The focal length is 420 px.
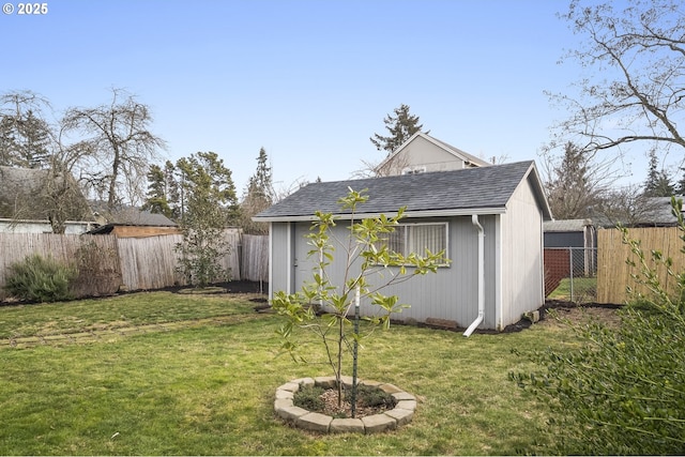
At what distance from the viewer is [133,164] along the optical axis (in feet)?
54.4

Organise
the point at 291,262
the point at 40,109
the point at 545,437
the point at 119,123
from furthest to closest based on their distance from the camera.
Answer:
the point at 119,123, the point at 40,109, the point at 291,262, the point at 545,437

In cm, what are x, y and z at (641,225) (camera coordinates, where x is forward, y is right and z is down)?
(2248, 1601, -17)

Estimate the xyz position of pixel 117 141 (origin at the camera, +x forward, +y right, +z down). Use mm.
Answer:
(16516, -8859, -3409)

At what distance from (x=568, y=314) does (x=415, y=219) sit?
429 cm

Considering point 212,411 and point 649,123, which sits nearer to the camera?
point 212,411

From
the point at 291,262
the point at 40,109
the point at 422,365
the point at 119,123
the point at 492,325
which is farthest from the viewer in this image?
the point at 119,123

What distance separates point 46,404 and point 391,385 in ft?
11.1

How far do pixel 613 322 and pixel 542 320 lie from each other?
4.24 ft

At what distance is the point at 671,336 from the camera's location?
2.31 metres

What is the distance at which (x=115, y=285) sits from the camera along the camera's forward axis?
1298 cm

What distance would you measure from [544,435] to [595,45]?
1572cm

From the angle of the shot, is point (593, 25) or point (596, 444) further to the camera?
point (593, 25)

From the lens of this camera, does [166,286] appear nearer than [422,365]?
No

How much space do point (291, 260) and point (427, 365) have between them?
18.6ft

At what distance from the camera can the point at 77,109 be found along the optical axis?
15.5m

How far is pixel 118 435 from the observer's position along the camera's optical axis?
3.40 meters

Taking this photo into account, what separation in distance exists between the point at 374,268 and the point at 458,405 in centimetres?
512

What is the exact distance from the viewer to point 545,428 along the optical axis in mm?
3488

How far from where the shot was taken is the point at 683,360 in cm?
194

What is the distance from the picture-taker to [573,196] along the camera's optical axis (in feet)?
86.2

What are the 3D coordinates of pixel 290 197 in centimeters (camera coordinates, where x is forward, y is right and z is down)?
(1163, -144, -86)

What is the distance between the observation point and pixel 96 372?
504 centimetres
